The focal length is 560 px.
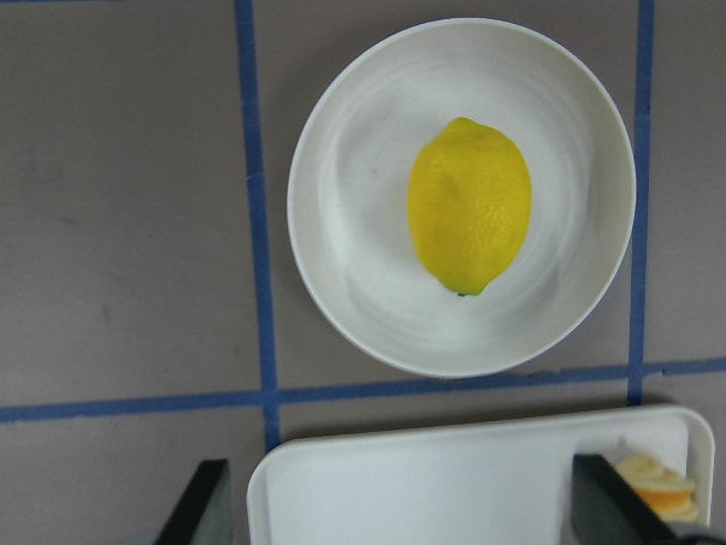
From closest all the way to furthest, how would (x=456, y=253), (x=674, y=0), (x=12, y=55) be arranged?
1. (x=456, y=253)
2. (x=12, y=55)
3. (x=674, y=0)

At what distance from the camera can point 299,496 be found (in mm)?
360

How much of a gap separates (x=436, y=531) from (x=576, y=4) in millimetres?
339

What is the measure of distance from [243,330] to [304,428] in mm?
75

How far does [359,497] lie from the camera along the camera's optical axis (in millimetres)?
364

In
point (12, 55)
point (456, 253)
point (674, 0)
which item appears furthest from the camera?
point (674, 0)

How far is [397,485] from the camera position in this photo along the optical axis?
365mm

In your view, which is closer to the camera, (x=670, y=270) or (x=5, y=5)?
(x=5, y=5)

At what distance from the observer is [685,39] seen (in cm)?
33.4

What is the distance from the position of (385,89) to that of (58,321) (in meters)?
0.235

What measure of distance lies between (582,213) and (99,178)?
0.284 meters

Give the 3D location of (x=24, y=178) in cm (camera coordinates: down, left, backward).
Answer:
(-5.3, 19.1, -31.3)

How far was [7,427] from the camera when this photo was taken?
337mm

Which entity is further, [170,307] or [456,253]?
[170,307]

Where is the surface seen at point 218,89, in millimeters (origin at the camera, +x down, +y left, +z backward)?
(-103, 81, -314)

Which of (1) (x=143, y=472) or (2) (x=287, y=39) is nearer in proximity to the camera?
(2) (x=287, y=39)

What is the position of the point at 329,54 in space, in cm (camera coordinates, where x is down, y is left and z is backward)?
(-12.3, 1.9, -31.6)

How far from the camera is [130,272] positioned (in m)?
0.328

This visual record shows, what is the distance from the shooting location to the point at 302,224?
1.023 ft

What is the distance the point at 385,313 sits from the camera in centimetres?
33.9

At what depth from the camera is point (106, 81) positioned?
30.8cm

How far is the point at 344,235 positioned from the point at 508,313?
0.112m
